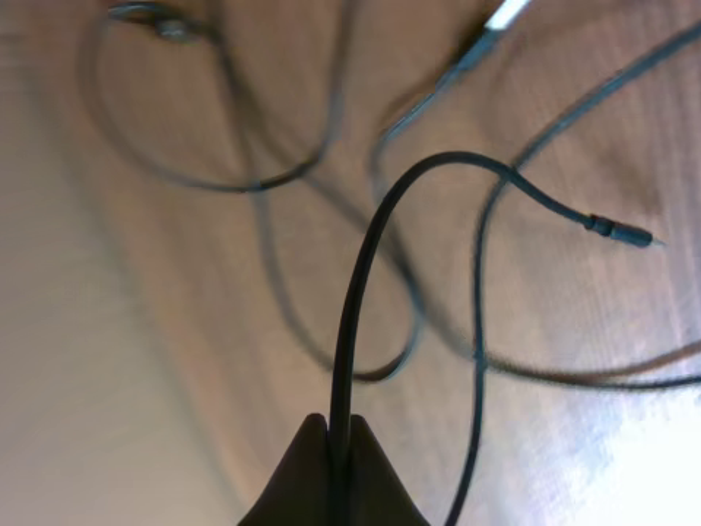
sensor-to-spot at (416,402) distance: 26.8 cm
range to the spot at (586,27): 15.7 cm
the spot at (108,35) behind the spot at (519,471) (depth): 5.6 cm
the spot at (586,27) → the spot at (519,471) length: 20.5 cm
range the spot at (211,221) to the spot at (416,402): 17.5 cm
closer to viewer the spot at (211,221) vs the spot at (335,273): the spot at (335,273)
